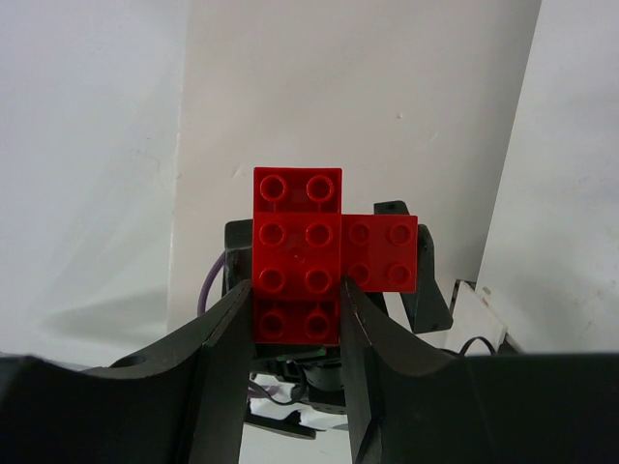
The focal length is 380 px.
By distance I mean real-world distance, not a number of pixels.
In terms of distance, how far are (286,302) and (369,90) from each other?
23.38 inches

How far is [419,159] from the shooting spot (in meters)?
0.671

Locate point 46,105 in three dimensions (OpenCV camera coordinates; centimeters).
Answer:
(-47.1, -23.0, 67.2)

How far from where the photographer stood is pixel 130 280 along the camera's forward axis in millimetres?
736

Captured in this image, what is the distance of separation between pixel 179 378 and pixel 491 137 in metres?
0.703

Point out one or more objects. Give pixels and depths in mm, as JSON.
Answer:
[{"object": "long red brick", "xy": [297, 255], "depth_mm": 131}, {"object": "smaller red brick", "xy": [379, 253], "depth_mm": 145}]

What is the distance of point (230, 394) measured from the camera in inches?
3.82

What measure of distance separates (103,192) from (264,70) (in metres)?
0.371

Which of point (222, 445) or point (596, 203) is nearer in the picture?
point (222, 445)

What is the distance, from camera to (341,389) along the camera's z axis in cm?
33.0

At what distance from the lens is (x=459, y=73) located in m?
0.634

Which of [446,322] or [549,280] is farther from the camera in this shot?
[549,280]

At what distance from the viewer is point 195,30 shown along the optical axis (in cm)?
63.2

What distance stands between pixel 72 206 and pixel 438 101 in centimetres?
69.1

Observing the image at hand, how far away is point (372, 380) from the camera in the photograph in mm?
68

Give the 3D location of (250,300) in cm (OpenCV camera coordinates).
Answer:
(-2.0, 2.2, 12.9)

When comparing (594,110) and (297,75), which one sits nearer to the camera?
(594,110)

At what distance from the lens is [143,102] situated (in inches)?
26.04
